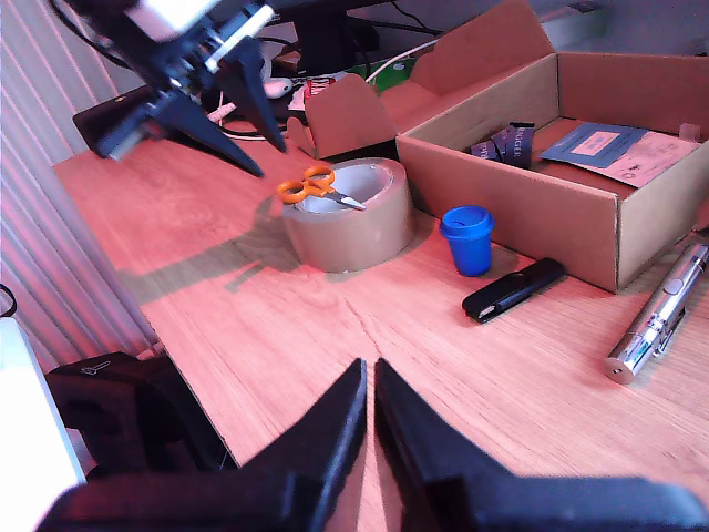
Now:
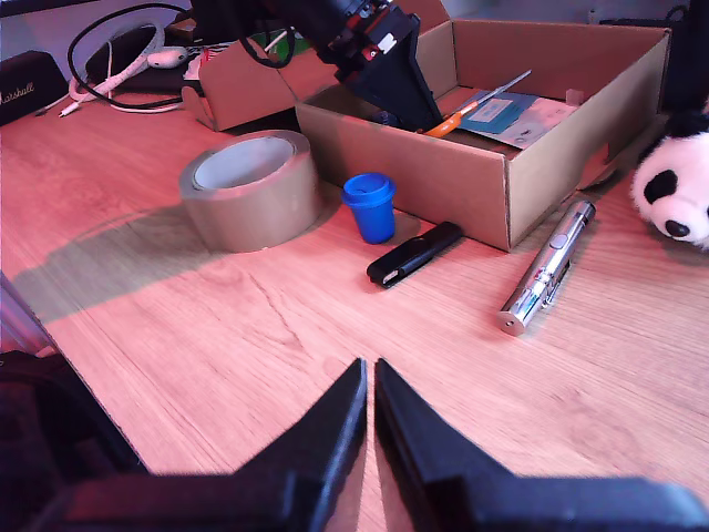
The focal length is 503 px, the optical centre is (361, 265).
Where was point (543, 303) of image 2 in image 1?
[655, 351]
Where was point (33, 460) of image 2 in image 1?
[128, 456]
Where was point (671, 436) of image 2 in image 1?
out of view
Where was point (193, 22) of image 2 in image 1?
[297, 55]
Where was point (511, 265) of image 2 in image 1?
[618, 308]
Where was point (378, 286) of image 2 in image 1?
[473, 320]
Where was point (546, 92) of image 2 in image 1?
[657, 126]
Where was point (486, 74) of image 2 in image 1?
[592, 106]
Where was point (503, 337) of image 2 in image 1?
[609, 385]
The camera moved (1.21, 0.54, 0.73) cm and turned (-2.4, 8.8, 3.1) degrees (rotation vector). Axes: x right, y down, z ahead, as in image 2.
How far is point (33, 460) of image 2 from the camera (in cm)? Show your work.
Same point in image 1: (128, 456)
Lens distortion: small
Corrected for the turn = (128, 456) rotated by (2.4, -8.8, -3.1) degrees = (42, 463)
Disparity in x = 42 − 33 = 9 px, too small to triangulate
Depth ≈ 86.9 cm
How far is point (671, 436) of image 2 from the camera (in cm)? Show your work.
Same point in image 1: out of view, so can't triangulate
Depth ≈ 21.4 cm
